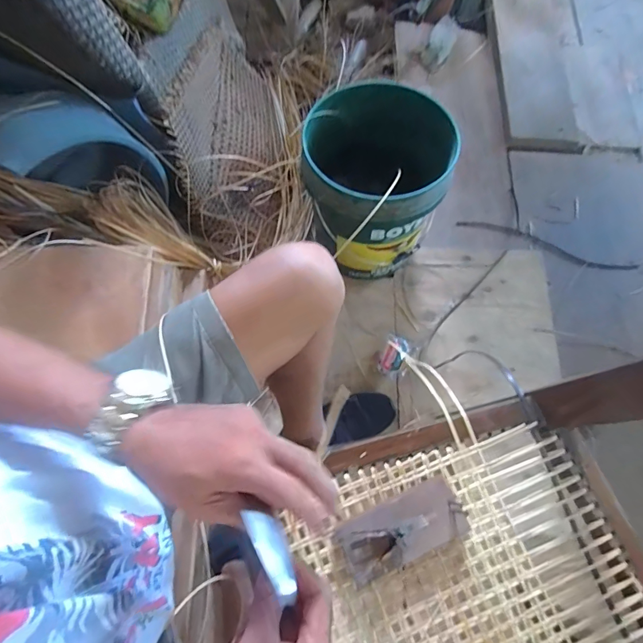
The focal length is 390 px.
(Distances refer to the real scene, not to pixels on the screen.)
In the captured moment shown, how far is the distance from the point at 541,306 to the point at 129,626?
0.989m

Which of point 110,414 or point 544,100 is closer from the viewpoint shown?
point 110,414

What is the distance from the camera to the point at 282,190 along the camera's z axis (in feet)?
3.222

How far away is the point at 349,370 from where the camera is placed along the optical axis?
2.984ft

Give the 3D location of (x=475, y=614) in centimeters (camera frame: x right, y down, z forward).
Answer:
(15.6, 29.8, 39.5)

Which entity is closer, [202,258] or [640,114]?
[202,258]

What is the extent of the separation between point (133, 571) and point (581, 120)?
1.472 meters

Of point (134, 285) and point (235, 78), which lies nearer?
point (134, 285)

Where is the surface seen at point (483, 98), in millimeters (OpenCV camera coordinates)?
(478, -659, 1148)

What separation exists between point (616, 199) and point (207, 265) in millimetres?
1109

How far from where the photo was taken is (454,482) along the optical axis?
43.2 cm

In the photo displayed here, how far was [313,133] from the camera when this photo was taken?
0.809m

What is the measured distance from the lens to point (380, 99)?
0.769m

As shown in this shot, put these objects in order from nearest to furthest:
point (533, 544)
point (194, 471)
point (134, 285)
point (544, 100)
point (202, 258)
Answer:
point (194, 471)
point (533, 544)
point (134, 285)
point (202, 258)
point (544, 100)

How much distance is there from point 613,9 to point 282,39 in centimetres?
112.9

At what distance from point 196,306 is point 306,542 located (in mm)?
280

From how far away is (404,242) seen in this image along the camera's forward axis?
0.839m

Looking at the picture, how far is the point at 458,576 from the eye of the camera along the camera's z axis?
0.404m

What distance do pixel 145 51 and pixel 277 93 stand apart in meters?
0.454

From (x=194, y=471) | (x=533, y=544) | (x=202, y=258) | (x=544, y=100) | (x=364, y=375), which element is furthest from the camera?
(x=544, y=100)

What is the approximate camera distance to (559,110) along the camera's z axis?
114.7 centimetres

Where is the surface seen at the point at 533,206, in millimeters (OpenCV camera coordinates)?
(568, -308, 1045)

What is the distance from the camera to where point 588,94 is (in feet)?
3.862
